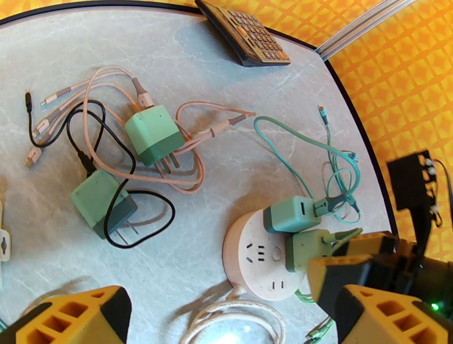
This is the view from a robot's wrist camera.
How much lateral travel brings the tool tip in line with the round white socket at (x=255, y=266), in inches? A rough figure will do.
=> Looks like 1 inch to the right.
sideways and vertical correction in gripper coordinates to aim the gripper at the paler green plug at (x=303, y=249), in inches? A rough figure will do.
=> The in-plane displacement from the gripper axis to the paler green plug at (x=303, y=249) amounts to 3 inches to the right and 3 inches down.
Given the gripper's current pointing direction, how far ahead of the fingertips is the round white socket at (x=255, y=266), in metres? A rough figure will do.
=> Approximately 0.10 metres.
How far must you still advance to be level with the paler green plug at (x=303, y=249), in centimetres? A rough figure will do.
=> The paler green plug at (x=303, y=249) is 11 centimetres ahead.
